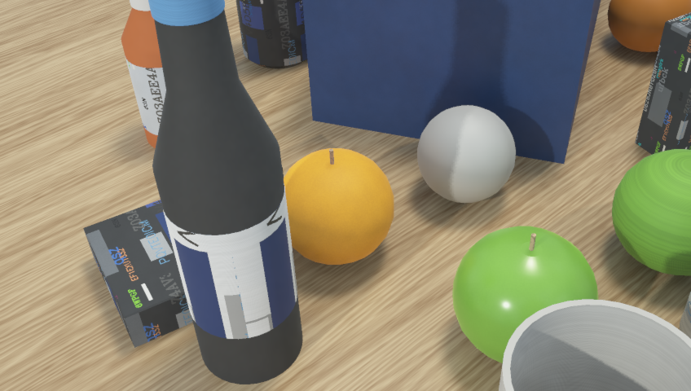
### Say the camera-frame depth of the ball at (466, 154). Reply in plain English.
That's 49.1 cm.

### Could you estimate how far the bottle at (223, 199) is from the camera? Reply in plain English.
The camera is 34.0 cm from the bottle at (223, 199).

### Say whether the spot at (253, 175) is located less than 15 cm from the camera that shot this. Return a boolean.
False

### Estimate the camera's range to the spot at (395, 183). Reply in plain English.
Looks like 55.5 cm.

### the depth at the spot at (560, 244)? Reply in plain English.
Approximately 40.3 cm.

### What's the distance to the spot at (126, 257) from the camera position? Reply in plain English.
Approximately 46.9 cm.

